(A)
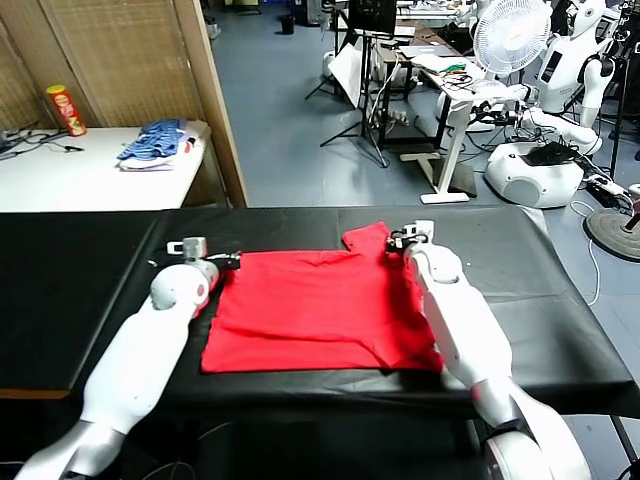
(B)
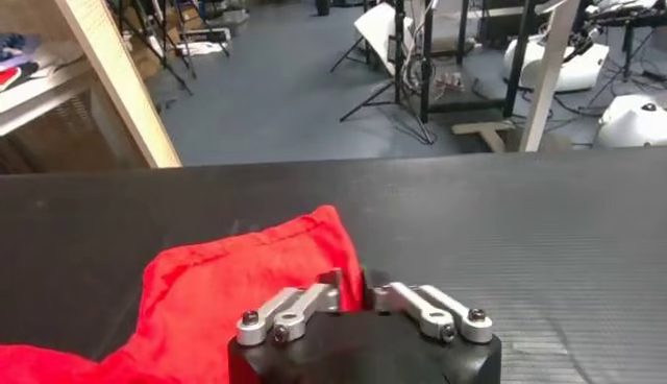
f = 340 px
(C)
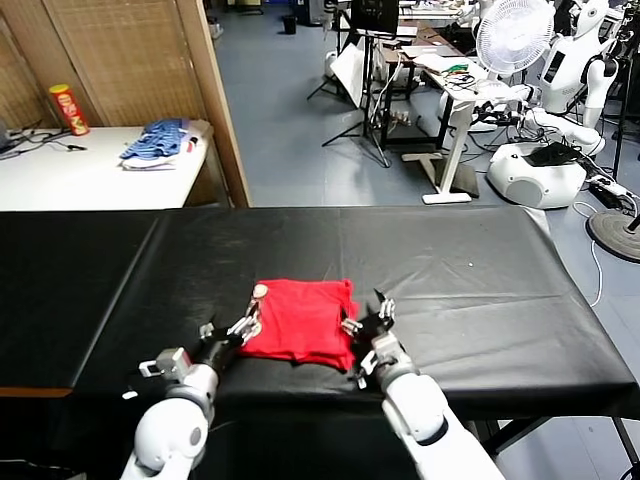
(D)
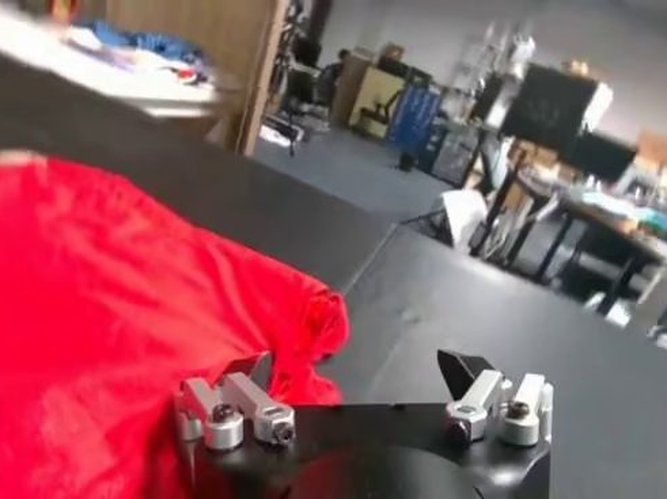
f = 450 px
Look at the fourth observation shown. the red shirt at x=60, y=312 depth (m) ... 0.20
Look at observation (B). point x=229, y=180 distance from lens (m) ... 0.29
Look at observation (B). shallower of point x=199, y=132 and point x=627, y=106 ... point x=627, y=106
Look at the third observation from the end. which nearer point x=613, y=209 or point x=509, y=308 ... point x=509, y=308
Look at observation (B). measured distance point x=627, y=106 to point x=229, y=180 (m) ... 1.68
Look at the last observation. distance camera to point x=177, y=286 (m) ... 0.24
